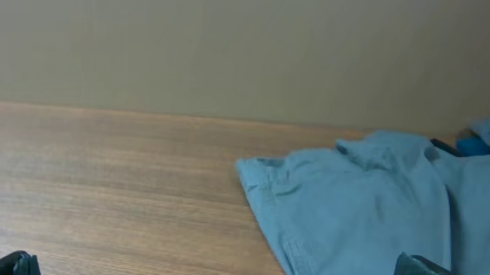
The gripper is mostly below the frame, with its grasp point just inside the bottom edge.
The arm's lateral step to align the jaws with the grey cloth at (355, 203) is 0.14 m to the right.
Moving straight along its axis, the tool tip reaches the level of the grey cloth at (355, 203) after 0.26 m.
